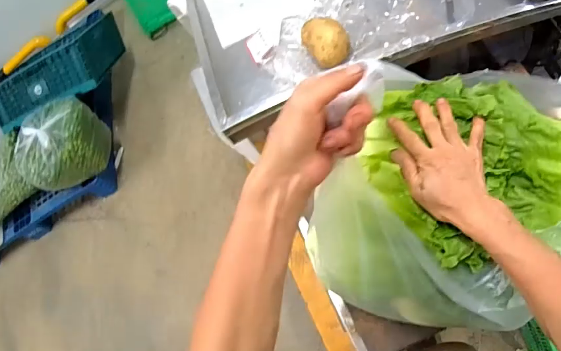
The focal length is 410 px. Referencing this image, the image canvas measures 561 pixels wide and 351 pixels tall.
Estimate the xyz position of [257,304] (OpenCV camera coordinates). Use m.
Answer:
(-0.023, 0.108, 0.339)

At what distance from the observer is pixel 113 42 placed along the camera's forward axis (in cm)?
167.3

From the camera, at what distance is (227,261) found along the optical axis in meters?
0.342

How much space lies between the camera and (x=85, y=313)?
166.4cm

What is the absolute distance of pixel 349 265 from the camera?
1.646ft

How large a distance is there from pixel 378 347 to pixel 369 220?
389mm

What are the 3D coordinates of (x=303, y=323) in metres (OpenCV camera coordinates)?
(0.064, 0.504, 1.331)

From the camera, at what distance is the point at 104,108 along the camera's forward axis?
6.137 feet

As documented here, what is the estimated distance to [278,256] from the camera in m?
0.345

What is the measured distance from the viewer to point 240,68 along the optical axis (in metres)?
0.739

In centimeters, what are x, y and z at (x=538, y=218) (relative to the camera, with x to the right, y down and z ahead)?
(31.7, 4.9, 42.8)

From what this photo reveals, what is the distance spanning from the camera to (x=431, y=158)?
0.431 meters

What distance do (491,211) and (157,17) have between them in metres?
1.953

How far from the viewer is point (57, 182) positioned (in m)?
1.486
